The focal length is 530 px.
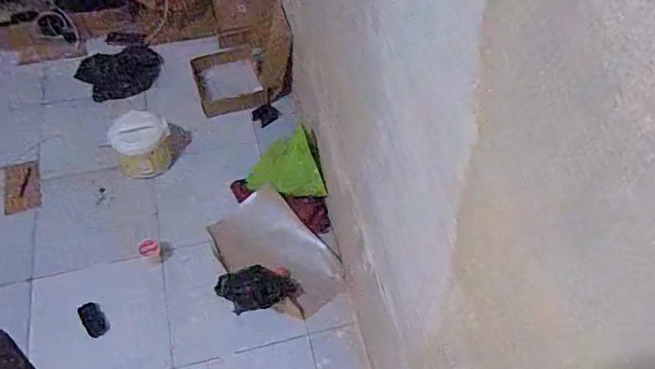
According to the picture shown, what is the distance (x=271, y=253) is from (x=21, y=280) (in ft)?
2.762

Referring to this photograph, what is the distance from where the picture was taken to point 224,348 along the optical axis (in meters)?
1.660

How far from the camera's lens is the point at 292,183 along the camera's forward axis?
5.841 ft

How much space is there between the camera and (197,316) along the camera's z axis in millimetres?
1684

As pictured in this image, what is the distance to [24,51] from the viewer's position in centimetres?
239.4

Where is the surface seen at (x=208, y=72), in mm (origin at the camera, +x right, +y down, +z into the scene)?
(-495, -466, 2214)

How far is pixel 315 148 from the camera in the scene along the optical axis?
1683 mm

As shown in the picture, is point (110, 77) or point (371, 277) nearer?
point (371, 277)

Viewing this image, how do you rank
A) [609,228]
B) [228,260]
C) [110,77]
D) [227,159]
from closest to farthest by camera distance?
[609,228] → [228,260] → [227,159] → [110,77]

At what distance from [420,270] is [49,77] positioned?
5.908 ft

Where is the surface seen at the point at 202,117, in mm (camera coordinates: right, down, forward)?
(-530, -283, 2257)

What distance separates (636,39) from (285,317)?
55.92 inches

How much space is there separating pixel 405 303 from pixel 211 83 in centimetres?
126.8

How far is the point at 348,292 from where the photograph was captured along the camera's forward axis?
1662mm

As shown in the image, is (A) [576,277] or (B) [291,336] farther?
(B) [291,336]

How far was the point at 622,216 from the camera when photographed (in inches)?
16.89

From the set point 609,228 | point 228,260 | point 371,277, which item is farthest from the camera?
point 228,260

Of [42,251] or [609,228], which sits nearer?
[609,228]

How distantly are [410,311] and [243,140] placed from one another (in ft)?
3.136

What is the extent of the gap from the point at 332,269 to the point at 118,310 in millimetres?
713

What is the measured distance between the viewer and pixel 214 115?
2.197 meters

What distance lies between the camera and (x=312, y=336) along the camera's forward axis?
162.2 centimetres

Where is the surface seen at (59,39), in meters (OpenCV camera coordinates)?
(-1.261, -0.681, 2.506)
